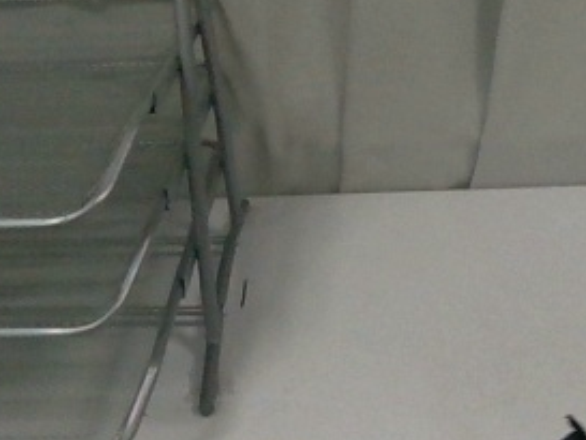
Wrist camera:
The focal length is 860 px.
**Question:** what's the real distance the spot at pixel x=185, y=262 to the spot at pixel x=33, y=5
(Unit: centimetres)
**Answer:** About 26.0 cm

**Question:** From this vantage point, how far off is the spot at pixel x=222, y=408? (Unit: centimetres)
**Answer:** About 51.3 cm

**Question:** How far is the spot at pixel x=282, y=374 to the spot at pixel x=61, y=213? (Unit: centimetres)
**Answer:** About 20.4 cm

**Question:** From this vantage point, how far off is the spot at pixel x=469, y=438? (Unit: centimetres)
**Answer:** About 48.0 cm

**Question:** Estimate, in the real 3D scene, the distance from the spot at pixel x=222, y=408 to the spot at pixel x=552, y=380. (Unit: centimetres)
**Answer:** About 20.6 cm

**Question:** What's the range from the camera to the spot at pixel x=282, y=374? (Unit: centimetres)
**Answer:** About 53.9 cm

